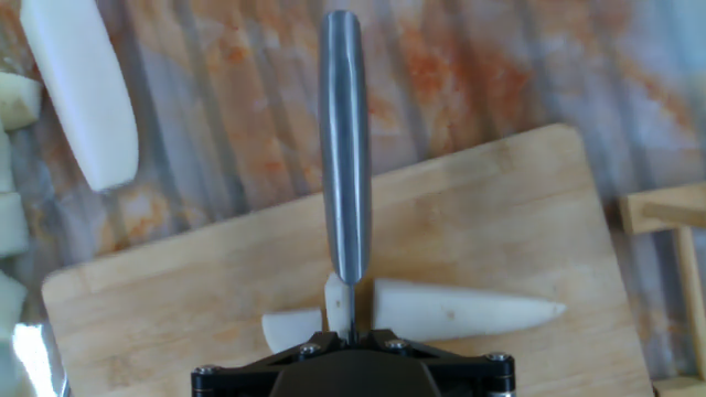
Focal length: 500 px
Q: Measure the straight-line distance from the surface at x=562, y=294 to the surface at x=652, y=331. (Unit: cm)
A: 6.6
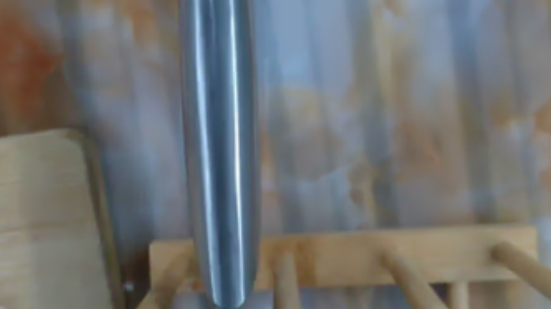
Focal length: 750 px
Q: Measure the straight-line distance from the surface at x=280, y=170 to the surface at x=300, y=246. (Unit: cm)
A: 3.4
